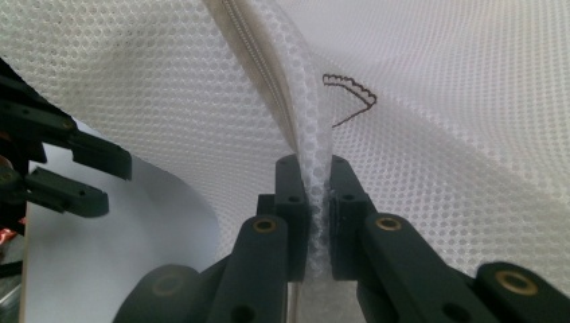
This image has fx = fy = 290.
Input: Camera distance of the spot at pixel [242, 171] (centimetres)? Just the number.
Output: 14.1
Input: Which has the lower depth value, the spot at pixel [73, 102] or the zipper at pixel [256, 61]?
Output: zipper at pixel [256, 61]
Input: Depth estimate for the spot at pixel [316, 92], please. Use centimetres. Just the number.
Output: 10.1
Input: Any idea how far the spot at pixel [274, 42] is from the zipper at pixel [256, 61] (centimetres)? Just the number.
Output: 1.7
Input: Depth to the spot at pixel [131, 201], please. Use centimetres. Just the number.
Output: 23.2
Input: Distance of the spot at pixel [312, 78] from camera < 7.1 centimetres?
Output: no
